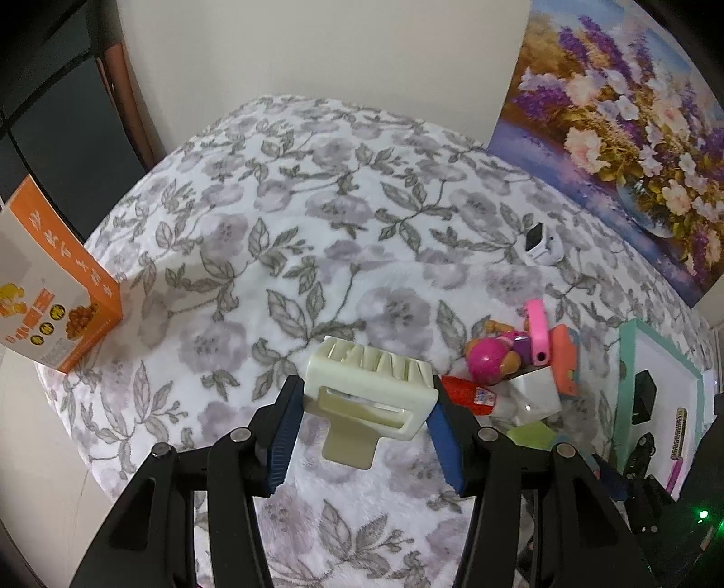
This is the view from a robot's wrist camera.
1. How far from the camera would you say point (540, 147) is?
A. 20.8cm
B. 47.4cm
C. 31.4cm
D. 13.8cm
C. 31.4cm
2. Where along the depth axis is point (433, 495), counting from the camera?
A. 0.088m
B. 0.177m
B. 0.177m
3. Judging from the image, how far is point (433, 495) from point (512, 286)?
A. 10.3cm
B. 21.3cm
B. 21.3cm
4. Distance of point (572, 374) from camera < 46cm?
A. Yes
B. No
A. Yes
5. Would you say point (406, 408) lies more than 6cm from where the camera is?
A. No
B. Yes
B. Yes
